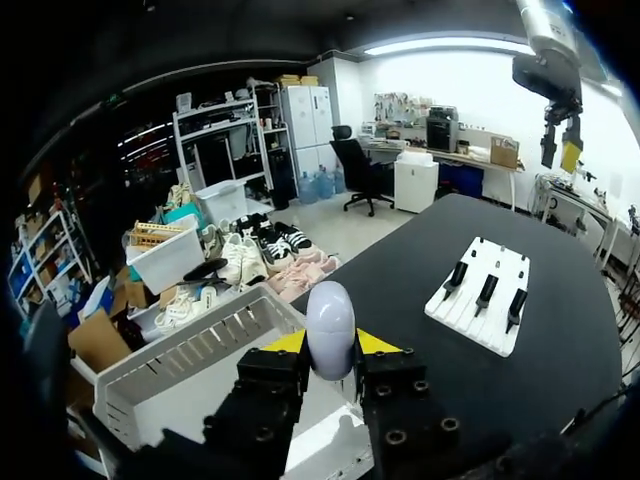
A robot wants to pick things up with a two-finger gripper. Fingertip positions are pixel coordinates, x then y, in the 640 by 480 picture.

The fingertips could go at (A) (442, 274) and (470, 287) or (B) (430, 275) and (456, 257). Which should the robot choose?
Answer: A

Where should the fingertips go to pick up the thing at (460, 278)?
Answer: [[443, 280], [464, 290]]

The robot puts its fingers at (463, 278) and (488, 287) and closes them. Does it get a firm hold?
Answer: No

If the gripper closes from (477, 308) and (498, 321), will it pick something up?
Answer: No

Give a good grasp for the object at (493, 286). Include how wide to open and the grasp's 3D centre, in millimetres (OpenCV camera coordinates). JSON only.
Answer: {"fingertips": [[472, 295], [493, 305]], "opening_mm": 42, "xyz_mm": [236, 77, 269]}

